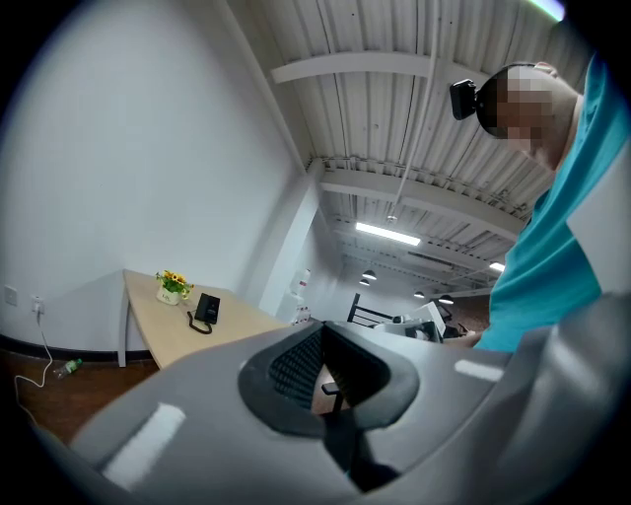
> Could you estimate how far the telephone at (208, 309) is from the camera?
roughly 62 cm
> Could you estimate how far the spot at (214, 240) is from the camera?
roughly 108 cm
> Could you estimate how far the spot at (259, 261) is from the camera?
roughly 165 cm
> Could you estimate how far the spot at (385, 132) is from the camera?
roughly 125 cm
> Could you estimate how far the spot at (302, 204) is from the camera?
roughly 179 cm
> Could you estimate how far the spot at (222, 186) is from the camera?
roughly 101 cm
